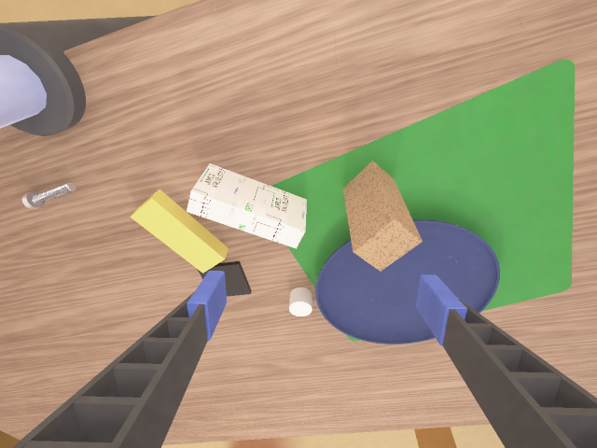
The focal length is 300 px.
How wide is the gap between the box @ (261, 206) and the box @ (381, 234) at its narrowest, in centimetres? 4.1 centimetres
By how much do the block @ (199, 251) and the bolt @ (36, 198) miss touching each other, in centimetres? 6.4 centimetres
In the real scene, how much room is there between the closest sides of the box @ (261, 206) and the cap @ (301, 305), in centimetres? 12.1 centimetres
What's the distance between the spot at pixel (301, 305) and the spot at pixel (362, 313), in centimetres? 9.7 centimetres
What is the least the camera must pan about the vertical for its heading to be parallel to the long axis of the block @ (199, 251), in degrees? 42°
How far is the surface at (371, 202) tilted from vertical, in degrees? 0°
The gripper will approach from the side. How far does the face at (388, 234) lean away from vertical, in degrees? 90°
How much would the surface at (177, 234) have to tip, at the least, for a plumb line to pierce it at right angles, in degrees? 0°
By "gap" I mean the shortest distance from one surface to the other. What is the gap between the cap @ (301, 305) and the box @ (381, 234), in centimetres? 15.2 centimetres
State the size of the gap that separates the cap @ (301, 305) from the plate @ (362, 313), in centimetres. 0.8 centimetres
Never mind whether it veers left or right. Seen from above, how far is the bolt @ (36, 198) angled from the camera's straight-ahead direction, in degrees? 67°
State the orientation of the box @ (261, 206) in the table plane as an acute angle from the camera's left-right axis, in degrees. 22°
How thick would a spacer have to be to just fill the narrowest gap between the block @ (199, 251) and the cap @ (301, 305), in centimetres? 10.9 centimetres
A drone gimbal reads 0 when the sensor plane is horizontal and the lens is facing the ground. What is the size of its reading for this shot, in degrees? 36°
